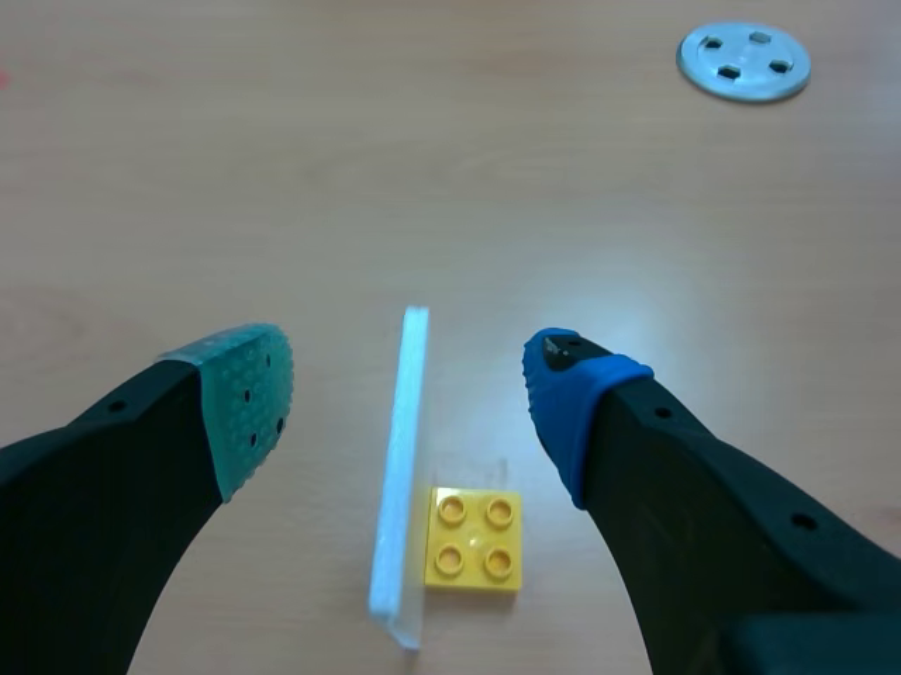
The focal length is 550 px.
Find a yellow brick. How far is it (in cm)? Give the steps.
Location: (476, 539)
Endpoints: (472, 590), (476, 490)
Span in pixels = √((476 - 472)² + (590 - 490)²) = 100 px
Real span ≈ 3.1 cm
Depth = focal length × real span / span in pixels = 550 × 3.1 / 100 = 17.1 cm
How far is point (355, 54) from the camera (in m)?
0.36
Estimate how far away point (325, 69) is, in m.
0.35
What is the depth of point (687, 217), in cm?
28.5
